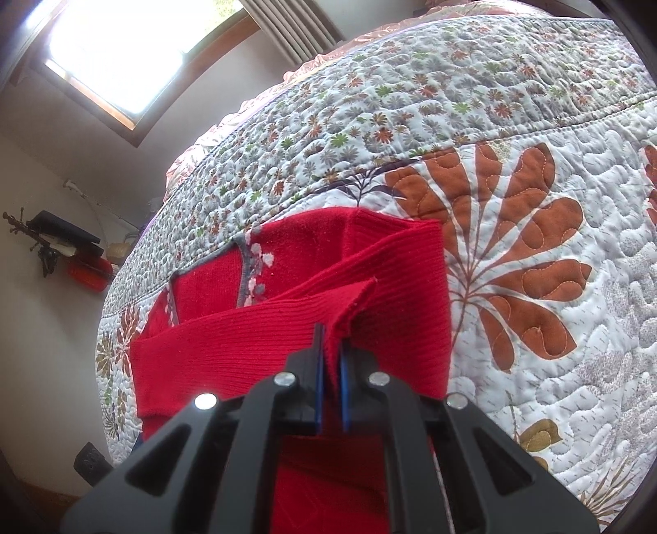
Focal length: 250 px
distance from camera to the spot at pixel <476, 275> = 0.129 meters
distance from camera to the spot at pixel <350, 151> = 0.174 meters
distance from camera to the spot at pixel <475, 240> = 0.132 meters
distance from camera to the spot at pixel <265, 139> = 0.237 meters
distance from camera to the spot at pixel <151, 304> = 0.354 meters
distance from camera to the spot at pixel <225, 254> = 0.238 meters
